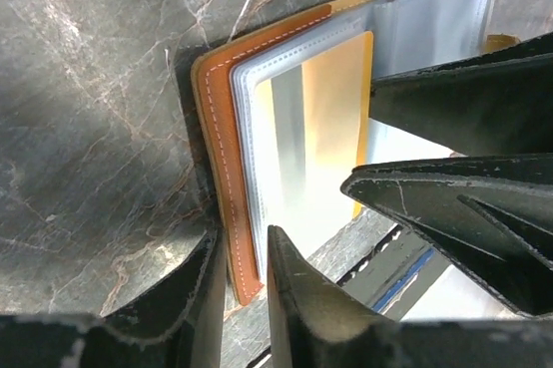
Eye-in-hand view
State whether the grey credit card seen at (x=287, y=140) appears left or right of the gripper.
right

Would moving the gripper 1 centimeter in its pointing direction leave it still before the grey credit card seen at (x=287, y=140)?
yes

